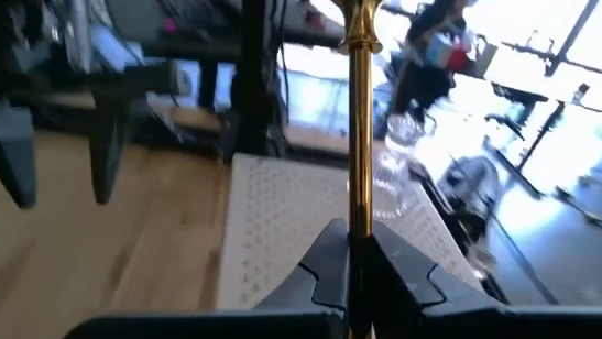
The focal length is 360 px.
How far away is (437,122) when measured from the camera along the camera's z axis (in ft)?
11.447

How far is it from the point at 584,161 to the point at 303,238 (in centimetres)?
435.3

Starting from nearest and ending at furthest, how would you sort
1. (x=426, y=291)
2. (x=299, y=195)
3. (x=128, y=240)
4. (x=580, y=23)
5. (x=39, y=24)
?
(x=426, y=291) < (x=39, y=24) < (x=299, y=195) < (x=128, y=240) < (x=580, y=23)

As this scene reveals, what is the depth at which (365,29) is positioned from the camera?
3.70 inches

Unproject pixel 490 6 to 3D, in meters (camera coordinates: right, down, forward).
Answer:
(1.734, -1.499, 3.128)

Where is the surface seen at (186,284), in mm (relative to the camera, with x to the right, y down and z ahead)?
(-134, 136, 428)

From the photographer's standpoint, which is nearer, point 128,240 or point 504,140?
point 128,240

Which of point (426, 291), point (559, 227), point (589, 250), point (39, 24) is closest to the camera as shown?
point (426, 291)

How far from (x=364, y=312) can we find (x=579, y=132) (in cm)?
460.5

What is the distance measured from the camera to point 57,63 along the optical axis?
0.786 feet

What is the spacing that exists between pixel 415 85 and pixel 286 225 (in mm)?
2741

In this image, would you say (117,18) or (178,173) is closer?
(178,173)

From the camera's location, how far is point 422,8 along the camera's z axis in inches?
104.42

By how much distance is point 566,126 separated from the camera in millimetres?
3546

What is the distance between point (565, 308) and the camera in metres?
0.034

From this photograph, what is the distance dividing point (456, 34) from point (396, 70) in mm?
565

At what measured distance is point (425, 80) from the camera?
9.624 ft

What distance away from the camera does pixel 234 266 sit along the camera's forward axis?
0.885 ft

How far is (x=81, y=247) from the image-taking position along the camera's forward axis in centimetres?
43.9

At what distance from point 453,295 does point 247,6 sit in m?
0.532

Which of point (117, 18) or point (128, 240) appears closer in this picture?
point (128, 240)

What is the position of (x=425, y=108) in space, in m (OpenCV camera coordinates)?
(1.125, -0.551, 3.144)

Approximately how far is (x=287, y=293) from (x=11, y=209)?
1.752 feet
